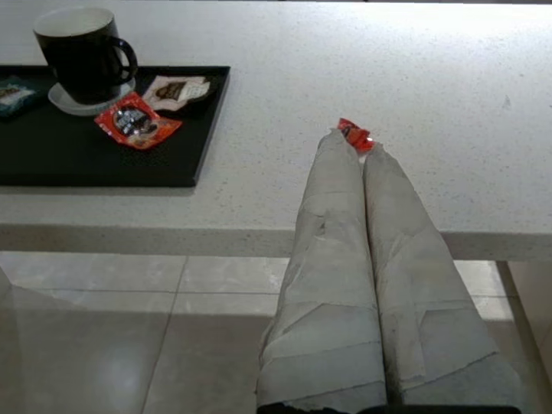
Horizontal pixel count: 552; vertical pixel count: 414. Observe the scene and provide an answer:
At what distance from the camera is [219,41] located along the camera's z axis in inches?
30.34

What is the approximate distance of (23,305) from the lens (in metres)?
1.481

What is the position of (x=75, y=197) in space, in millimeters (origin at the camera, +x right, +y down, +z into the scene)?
(-196, -10, 502)

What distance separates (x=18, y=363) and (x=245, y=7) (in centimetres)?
109.0

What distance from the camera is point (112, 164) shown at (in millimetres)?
539

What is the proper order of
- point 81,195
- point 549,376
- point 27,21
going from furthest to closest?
point 549,376
point 27,21
point 81,195

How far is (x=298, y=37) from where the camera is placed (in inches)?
30.40

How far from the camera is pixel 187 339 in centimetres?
137.5

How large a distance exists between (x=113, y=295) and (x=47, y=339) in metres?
0.201

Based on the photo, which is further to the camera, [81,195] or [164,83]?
[164,83]

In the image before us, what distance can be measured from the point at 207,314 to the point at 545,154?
1092 millimetres

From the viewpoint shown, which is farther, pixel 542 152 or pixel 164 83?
pixel 164 83

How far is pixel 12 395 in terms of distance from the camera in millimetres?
1289

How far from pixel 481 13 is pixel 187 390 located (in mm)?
1086

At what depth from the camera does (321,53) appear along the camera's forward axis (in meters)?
0.730

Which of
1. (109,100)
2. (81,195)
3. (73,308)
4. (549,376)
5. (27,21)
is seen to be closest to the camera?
(81,195)

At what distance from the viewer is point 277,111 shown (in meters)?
0.609

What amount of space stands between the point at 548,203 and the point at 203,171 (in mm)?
350

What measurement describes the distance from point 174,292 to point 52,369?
363 mm

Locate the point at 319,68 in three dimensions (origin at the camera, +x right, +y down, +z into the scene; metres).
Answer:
(0.062, -0.196, 0.691)

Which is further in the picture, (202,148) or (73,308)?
(73,308)

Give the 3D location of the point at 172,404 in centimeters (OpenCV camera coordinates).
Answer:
(-25.3, 48.6, 124.8)

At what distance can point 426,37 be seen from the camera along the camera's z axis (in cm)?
76.3
